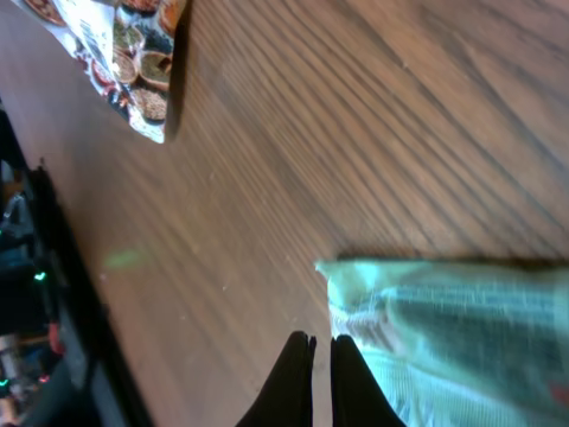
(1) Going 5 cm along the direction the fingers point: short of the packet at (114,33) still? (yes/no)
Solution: yes
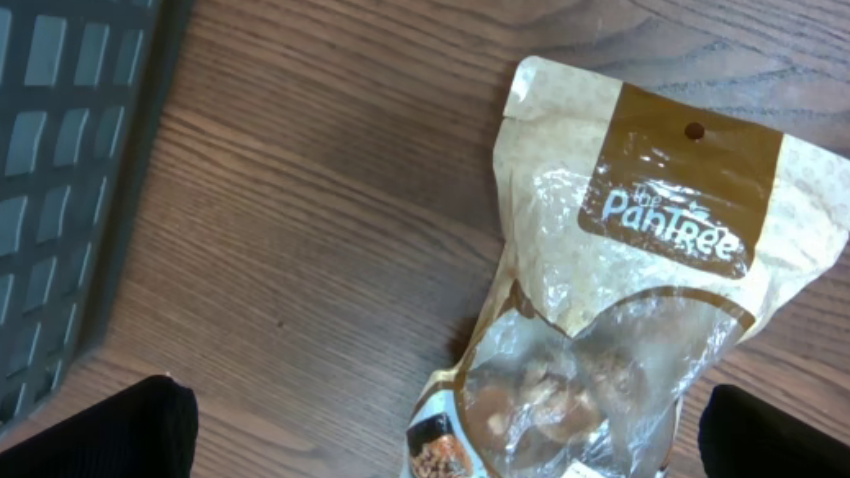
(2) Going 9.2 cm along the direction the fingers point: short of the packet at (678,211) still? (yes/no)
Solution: yes
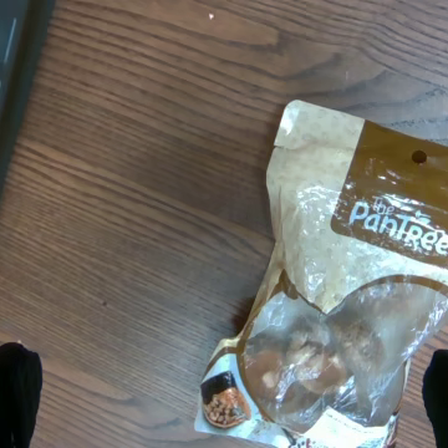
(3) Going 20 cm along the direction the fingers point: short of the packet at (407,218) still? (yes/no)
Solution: no
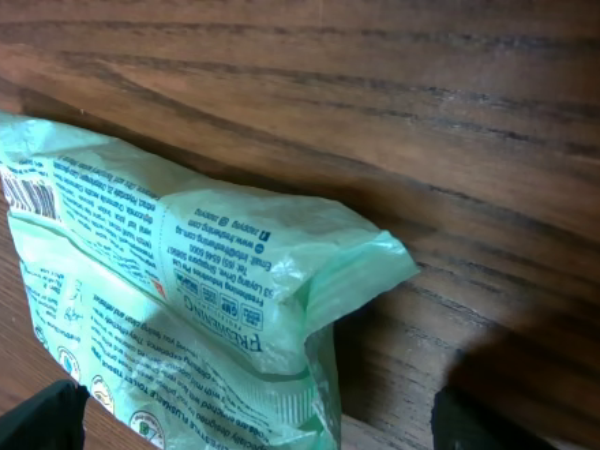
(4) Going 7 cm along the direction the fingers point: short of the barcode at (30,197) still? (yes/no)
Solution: no
